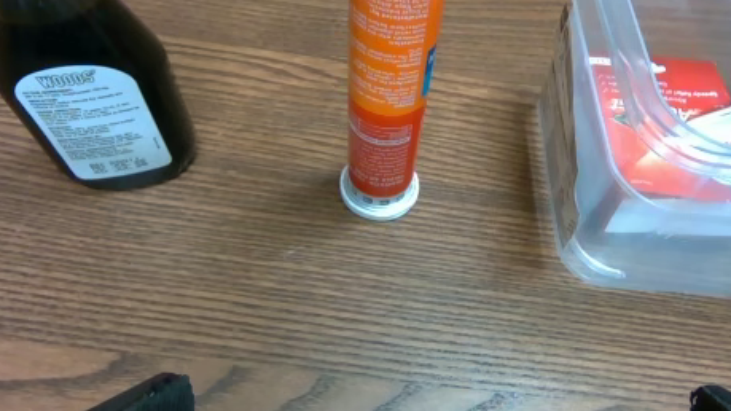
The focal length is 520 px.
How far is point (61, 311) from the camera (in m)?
0.182
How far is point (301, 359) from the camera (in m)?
0.186
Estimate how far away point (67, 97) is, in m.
0.165
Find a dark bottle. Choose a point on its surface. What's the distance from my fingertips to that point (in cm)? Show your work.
Where the fingertips would meet: pixel (434, 404), depth ~ 9.5 cm
Dark bottle: pixel (77, 59), depth ~ 15.6 cm
Ahead = object depth - fingertip depth = 15.6 - 9.5 = 6.1 cm
Right of the fingertips ~ -10.9 cm
Down from the fingertips ~ -8.3 cm
Distance = sqrt(ahead**2 + right**2 + down**2) = sqrt(6.1**2 + (-10.9)**2 + (-8.3)**2) = 15.0 cm
